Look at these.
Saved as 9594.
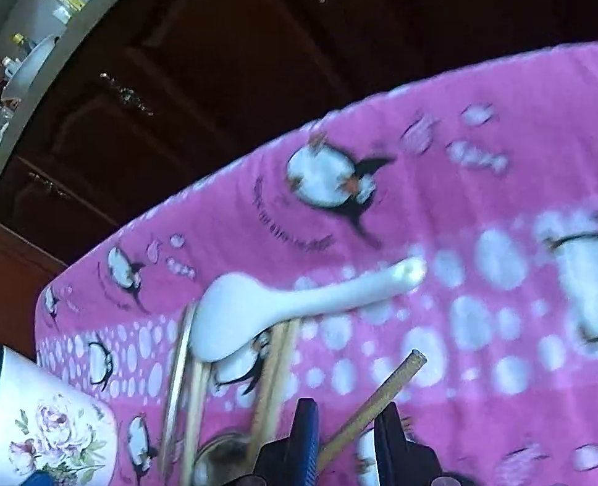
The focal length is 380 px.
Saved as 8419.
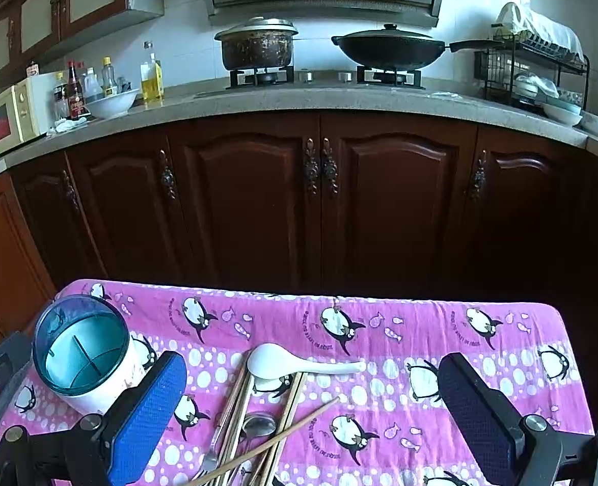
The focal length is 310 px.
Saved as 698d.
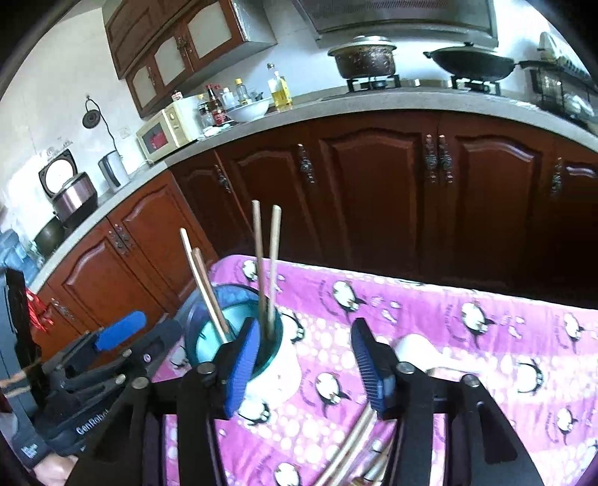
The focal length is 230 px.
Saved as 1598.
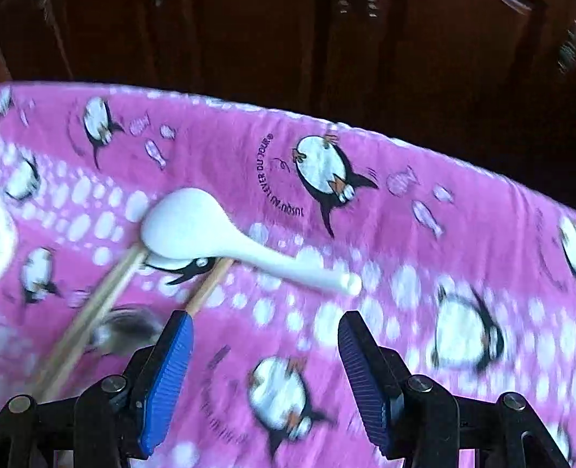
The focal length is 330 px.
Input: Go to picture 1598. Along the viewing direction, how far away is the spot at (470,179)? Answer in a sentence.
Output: Along the camera's viewing axis, the spot at (470,179) is 19.2 cm out.
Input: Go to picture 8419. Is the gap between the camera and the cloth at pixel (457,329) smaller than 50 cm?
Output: Yes.
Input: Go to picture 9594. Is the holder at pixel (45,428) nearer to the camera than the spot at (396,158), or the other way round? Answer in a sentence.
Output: Of the spot at (396,158) and the holder at pixel (45,428), the camera is closer to the spot at (396,158).
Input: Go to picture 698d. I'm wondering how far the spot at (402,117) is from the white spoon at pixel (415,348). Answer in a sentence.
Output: distance from the white spoon at pixel (415,348) to the spot at (402,117) is roughly 56.2 cm
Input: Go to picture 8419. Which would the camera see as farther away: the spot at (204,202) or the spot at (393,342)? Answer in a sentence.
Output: Comparing how far the spot at (204,202) and the spot at (393,342) are from the camera, the farther is the spot at (204,202).
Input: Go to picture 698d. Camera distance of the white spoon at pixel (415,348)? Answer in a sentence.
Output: The range from the camera to the white spoon at pixel (415,348) is 26.4 cm.
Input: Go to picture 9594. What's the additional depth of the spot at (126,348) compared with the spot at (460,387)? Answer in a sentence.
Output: The additional distance from the camera to the spot at (126,348), beyond the spot at (460,387), is 16.2 cm.
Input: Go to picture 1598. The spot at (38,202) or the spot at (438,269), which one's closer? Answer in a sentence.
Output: When the spot at (438,269) and the spot at (38,202) are compared by distance to the camera, the closer is the spot at (438,269).
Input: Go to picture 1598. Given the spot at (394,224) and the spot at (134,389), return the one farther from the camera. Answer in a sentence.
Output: In terms of distance to the camera, between the spot at (394,224) and the spot at (134,389) the larger belongs to the spot at (394,224).
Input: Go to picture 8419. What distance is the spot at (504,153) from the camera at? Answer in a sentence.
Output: Looking through the camera, the spot at (504,153) is about 68.2 cm away.
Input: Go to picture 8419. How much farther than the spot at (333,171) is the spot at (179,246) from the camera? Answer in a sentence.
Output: The difference in camera distance, the spot at (179,246) minus the spot at (333,171), is 16.5 cm.
